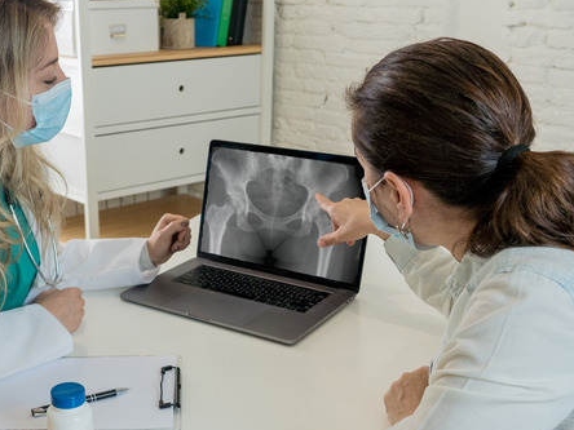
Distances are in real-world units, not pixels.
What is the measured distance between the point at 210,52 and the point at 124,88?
45cm

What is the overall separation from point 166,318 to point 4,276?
287 millimetres

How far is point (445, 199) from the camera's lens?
0.92m

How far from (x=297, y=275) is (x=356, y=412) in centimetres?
45

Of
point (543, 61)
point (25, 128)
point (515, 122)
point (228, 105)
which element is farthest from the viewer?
point (228, 105)

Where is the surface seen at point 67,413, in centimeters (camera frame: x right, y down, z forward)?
(-26, 23, 87)

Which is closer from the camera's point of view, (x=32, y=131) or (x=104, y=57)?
(x=32, y=131)

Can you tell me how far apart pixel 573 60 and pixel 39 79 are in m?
1.89

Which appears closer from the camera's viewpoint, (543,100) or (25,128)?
(25,128)

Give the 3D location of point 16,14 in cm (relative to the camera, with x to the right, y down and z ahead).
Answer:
(-44, -32, 119)

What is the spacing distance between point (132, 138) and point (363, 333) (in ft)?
6.19

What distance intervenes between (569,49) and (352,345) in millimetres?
1696

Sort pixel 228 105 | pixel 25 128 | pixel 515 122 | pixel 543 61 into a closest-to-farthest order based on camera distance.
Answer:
pixel 515 122, pixel 25 128, pixel 543 61, pixel 228 105

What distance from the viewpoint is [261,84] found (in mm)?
3396

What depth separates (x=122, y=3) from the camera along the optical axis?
2890mm

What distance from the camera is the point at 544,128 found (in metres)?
2.67

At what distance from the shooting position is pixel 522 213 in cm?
86

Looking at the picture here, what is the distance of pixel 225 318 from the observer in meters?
1.32

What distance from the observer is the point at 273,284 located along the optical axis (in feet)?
4.77

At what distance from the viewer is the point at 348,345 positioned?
1.26 m

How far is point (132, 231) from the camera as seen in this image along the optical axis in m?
3.37

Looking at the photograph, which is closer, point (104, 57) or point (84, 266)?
point (84, 266)

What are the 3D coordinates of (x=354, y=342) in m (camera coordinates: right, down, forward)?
(0.11, 0.21, 1.27)
